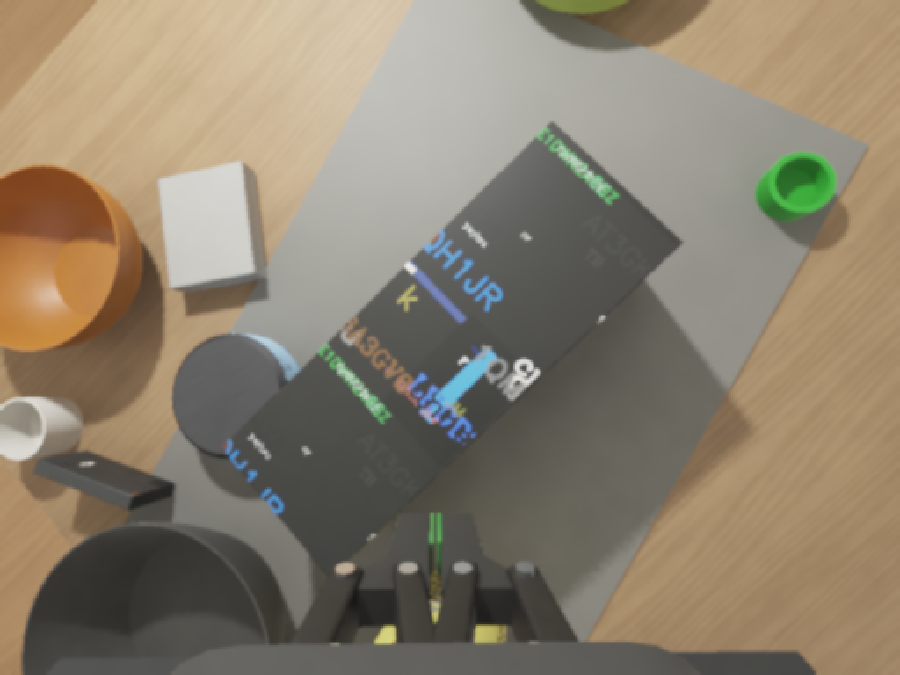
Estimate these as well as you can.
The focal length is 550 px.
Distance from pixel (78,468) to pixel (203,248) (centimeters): 17
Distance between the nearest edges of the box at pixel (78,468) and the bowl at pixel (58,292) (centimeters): 7
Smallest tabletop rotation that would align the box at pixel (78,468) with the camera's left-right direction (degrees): 17
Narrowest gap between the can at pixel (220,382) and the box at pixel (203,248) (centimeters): 4
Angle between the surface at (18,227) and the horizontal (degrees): 60
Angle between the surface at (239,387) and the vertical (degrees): 90
